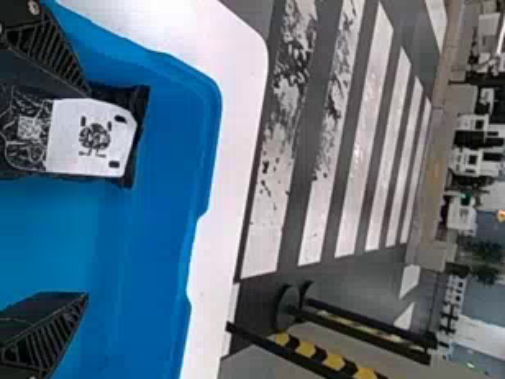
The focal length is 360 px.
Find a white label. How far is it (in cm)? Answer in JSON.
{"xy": [92, 127], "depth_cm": 25.2}
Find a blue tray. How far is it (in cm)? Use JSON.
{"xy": [23, 237], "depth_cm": 27.3}
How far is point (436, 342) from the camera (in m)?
2.064
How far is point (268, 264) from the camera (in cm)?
217.8
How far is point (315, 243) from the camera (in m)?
2.731
